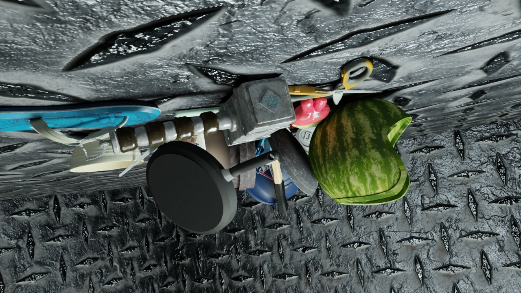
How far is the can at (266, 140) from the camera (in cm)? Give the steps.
Edge pixels: (261, 145), (290, 131)
Real span ≈ 10.0 cm
Span in pixels = √((290 − 261)² + (145 − 131)²) = 32 px
Focal length ≈ 370 px
Distance = focal length × real span / span in pixels = 370 × 10.0 / 32 = 115.6 cm
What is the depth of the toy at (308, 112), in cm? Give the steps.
Edge pixels: (294, 111), (329, 111)
Real span ≈ 7.8 cm
Span in pixels = 329 − 294 = 35 px
Distance = focal length × real span / span in pixels = 370 × 7.8 / 35 = 82.5 cm
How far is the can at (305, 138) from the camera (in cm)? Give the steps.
Edge pixels: (314, 126), (306, 152)
Real span ≈ 8.8 cm
Span in pixels = √((314 − 306)² + (152 − 126)²) = 27 px
Distance = focal length × real span / span in pixels = 370 × 8.8 / 27 = 120.6 cm
